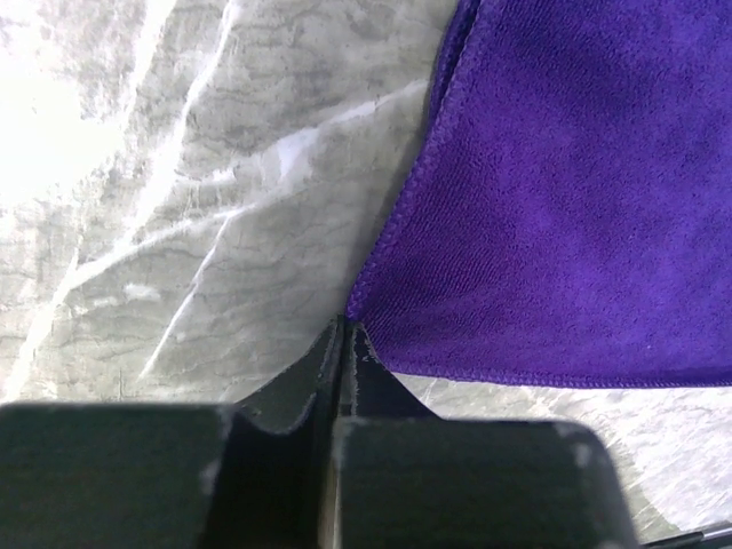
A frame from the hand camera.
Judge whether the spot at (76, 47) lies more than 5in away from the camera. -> No.
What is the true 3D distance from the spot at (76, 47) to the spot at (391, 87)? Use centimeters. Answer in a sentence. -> A string stretched from the spot at (76, 47) to the spot at (391, 87) would measure 7.2cm.
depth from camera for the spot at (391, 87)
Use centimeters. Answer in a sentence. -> The z-distance from the camera to the spot at (391, 87) is 11.7cm.
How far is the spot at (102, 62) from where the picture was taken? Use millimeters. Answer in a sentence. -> Along the camera's viewing axis, the spot at (102, 62) is 95mm out.
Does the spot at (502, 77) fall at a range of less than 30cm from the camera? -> Yes.
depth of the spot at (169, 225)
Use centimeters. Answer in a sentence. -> Along the camera's viewing axis, the spot at (169, 225) is 11.7cm out.
